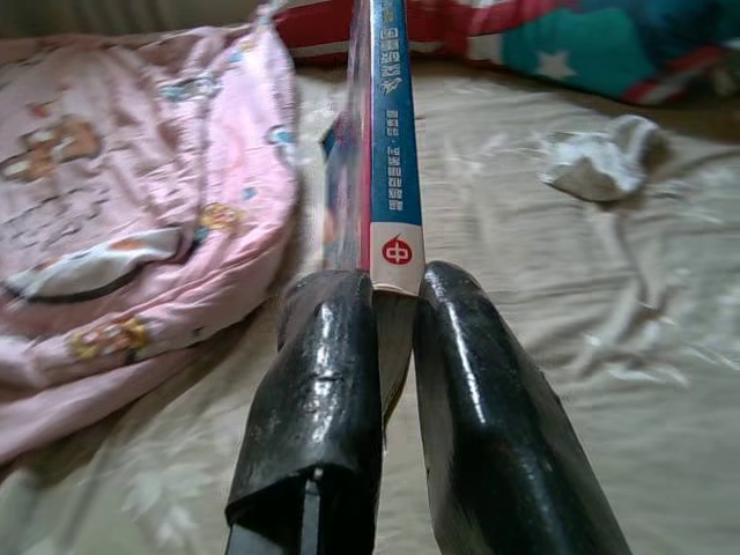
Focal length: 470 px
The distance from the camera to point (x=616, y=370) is 0.431 m.
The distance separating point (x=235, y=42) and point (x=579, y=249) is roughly 0.883 m.
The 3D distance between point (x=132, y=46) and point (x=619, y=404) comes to 1.242 m.
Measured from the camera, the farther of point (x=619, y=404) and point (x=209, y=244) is point (x=209, y=244).
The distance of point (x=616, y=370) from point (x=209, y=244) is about 0.460 m.
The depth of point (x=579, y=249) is 0.557 m.
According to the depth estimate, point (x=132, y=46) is 1.106 m from the camera.
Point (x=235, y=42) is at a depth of 1.038 m.
